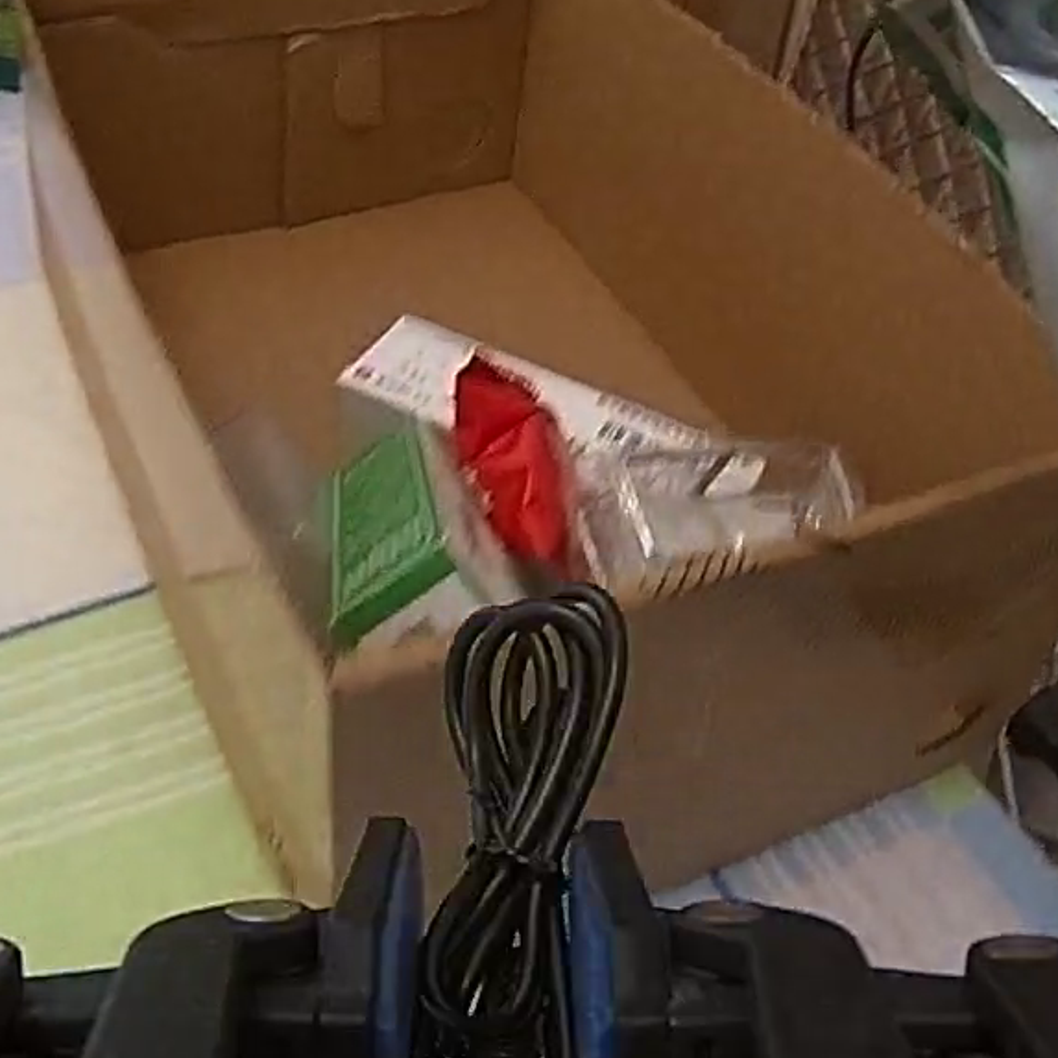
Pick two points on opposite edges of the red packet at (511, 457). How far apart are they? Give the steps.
Real span ≈ 5.6 cm
Endpoints: (496, 365), (529, 564)
Span in pixels = √((529 - 496)² + (564 - 365)²) = 202 px
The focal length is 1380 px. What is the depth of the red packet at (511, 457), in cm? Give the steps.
Depth = focal length × real span / span in pixels = 1380 × 5.6 / 202 = 38.3 cm
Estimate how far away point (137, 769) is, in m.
0.371
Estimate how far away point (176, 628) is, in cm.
38.8
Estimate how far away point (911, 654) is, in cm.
32.1
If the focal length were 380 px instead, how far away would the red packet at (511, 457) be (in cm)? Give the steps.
Depth = focal length × real span / span in pixels = 380 × 5.6 / 202 = 10.5 cm
